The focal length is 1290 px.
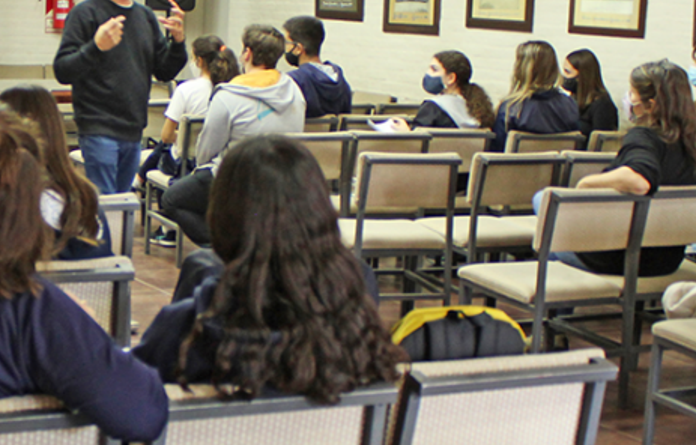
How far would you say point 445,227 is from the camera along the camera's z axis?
18.8 ft

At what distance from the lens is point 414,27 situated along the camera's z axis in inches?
401

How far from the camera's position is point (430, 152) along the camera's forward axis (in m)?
6.32

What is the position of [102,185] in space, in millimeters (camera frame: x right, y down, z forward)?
(-1141, -172, 5927)

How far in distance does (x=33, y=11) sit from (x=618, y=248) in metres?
9.01

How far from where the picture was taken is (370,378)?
2.16m

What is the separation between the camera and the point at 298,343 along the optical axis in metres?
2.07

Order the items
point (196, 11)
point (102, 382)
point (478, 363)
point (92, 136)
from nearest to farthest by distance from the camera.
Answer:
point (102, 382) → point (478, 363) → point (92, 136) → point (196, 11)

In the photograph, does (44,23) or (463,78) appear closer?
(463,78)

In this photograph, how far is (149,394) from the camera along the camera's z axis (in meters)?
1.86

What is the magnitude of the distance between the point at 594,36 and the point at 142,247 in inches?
132

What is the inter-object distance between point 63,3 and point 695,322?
9.43 meters

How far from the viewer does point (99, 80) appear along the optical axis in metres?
5.67

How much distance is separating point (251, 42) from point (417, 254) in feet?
4.20

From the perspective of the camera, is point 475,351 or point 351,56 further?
point 351,56

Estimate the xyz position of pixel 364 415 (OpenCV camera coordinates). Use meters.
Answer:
(0.02, 0.32, 2.15)

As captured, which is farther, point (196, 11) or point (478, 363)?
point (196, 11)

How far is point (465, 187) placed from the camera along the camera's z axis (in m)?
6.72

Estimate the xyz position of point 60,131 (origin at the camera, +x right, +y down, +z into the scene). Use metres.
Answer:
(-0.78, -0.25, 3.44)

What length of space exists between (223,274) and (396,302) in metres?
4.24

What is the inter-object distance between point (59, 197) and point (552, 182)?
3066 mm

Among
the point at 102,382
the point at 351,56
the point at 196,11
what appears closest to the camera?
the point at 102,382

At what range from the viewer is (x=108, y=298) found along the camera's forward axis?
3055 millimetres
